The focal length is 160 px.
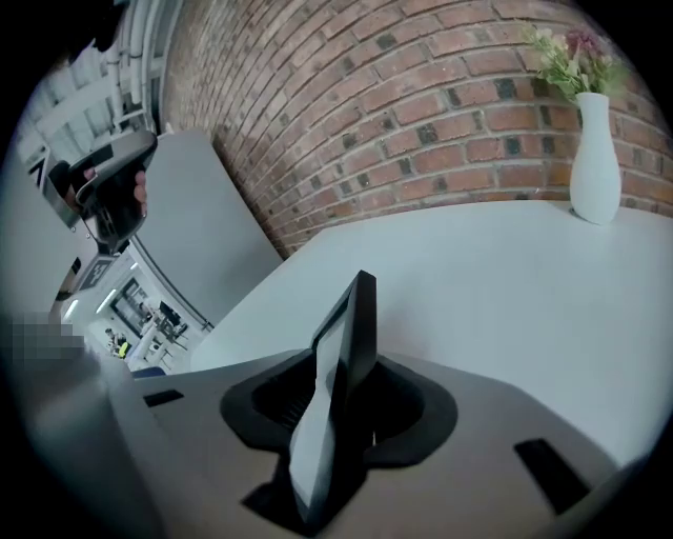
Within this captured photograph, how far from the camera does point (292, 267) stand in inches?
18.11

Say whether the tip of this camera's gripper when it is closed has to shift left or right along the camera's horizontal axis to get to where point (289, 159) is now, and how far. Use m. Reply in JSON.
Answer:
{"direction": "left", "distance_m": 0.173}

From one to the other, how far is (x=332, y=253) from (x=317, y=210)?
0.275m

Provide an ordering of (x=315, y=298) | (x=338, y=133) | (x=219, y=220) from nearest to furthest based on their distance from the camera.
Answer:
(x=315, y=298)
(x=338, y=133)
(x=219, y=220)

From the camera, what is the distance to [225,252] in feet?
2.196

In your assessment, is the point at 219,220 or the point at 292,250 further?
the point at 292,250

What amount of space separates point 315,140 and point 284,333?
20.67 inches

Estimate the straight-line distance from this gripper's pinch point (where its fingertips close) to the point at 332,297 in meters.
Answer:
0.168

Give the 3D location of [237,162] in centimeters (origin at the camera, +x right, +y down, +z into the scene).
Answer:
(-53.2, -55.3, 65.5)

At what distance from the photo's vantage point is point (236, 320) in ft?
1.185

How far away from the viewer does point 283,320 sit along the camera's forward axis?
28.3 cm

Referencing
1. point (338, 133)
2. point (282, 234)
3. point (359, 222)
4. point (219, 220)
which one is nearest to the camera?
point (338, 133)

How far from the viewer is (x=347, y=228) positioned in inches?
20.14

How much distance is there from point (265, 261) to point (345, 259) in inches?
24.98

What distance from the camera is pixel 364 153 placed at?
0.365 m

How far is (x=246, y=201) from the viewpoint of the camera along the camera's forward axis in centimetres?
85.9

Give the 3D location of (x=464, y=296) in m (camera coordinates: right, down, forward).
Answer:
(0.149, 0.033, 0.159)

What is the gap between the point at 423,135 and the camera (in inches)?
10.41

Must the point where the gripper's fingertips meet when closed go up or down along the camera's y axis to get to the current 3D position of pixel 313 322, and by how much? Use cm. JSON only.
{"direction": "down", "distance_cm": 3.4}

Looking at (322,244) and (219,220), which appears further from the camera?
(219,220)

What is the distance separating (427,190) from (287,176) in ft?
1.662

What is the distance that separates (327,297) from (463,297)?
208mm

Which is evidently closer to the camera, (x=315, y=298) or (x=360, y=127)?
(x=315, y=298)

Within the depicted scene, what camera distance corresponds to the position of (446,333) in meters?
0.140

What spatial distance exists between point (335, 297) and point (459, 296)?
0.185m

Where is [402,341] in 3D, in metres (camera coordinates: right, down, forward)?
(0.070, 0.081, 0.159)

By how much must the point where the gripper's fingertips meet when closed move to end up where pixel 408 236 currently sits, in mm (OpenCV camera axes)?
(152, -120, 206)
